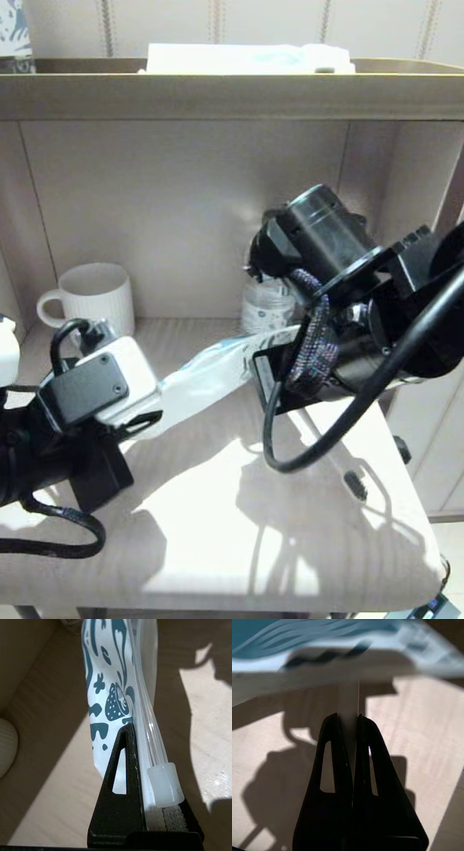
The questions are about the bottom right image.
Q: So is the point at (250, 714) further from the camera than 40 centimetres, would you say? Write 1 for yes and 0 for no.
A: 0
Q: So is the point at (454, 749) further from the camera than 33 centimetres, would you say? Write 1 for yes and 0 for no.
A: 0
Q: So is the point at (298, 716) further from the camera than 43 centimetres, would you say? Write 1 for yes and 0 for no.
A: 0
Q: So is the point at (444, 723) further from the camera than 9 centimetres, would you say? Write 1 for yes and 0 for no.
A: 1
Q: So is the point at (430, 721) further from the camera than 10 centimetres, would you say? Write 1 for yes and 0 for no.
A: 1
